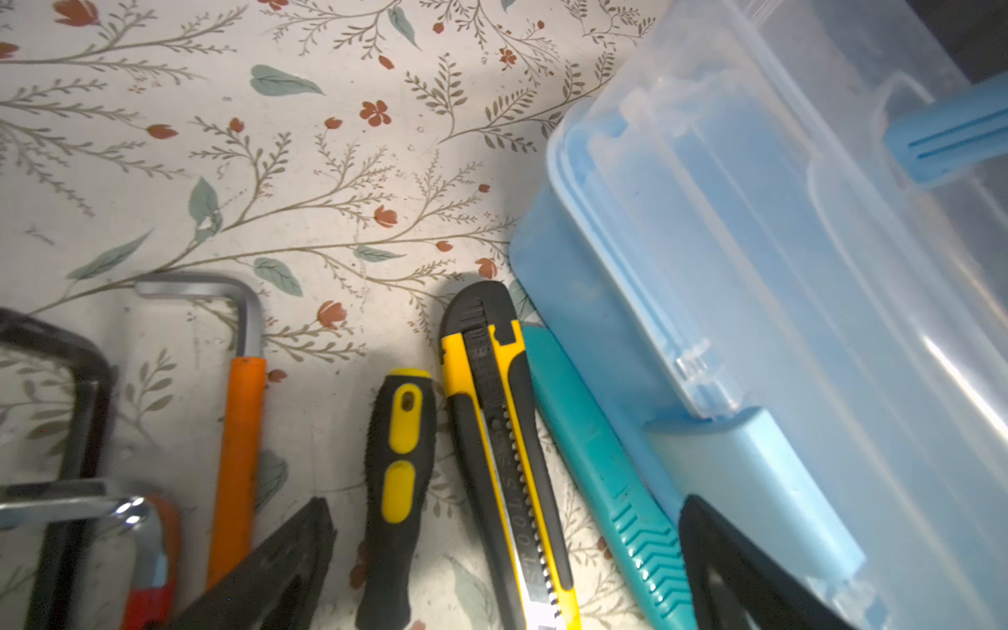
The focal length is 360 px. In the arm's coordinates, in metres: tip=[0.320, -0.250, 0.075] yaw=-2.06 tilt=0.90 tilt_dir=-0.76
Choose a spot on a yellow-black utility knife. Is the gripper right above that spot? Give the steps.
Yellow-black utility knife: at (488, 379)
Going straight down, the gripper lands at: (453, 501)
Gap right in the image ≈ 0.010 m
Gap up in the image ≈ 0.045 m
Image right, in the arm's axes = (cos(yaw), sin(yaw)) = (cos(-2.06), sin(-2.06)) = (-0.470, -0.883)
Image up, in the arm's axes = (-sin(yaw), cos(yaw)) = (0.883, -0.470)
Move = gap right × image right + gap up × image up = 0.010 × (-0.470, -0.883) + 0.045 × (0.883, -0.470) = (0.035, -0.030) m
Target = tip + move = (0.320, -0.250) + (0.035, -0.030) = (0.355, -0.280) m
Length of the move = √(0.035² + (-0.030)²) = 0.046 m
Lined up (within 0.02 m)? 0.046 ≥ 0.02, so no
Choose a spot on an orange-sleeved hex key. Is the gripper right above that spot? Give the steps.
Orange-sleeved hex key: at (155, 285)
Going straight down, the gripper lands at: (453, 501)
Gap right in the image ≈ -0.117 m
Gap up in the image ≈ 0.071 m
Image right, in the arm's axes = (cos(yaw), sin(yaw)) = (cos(-2.06), sin(-2.06)) = (-0.470, -0.883)
Image up, in the arm's axes = (-sin(yaw), cos(yaw)) = (0.883, -0.470)
Move = gap right × image right + gap up × image up = -0.117 × (-0.470, -0.883) + 0.071 × (0.883, -0.470) = (0.118, 0.070) m
Target = tip + move = (0.320, -0.250) + (0.118, 0.070) = (0.438, -0.180) m
Length of the move = √(0.118² + 0.070²) = 0.137 m
Lined up (within 0.02 m)? 0.137 ≥ 0.02, so no
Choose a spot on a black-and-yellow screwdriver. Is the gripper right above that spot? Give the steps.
Black-and-yellow screwdriver: at (400, 431)
Going straight down, the gripper lands at: (453, 501)
Gap right in the image ≈ -0.025 m
Gap up in the image ≈ 0.023 m
Image right, in the arm's axes = (cos(yaw), sin(yaw)) = (cos(-2.06), sin(-2.06)) = (-0.470, -0.883)
Image up, in the arm's axes = (-sin(yaw), cos(yaw)) = (0.883, -0.470)
Move = gap right × image right + gap up × image up = -0.025 × (-0.470, -0.883) + 0.023 × (0.883, -0.470) = (0.032, 0.011) m
Target = tip + move = (0.320, -0.250) + (0.032, 0.011) = (0.352, -0.239) m
Length of the move = √(0.032² + 0.011²) = 0.034 m
Lined up (within 0.02 m)? 0.034 ≥ 0.02, so no
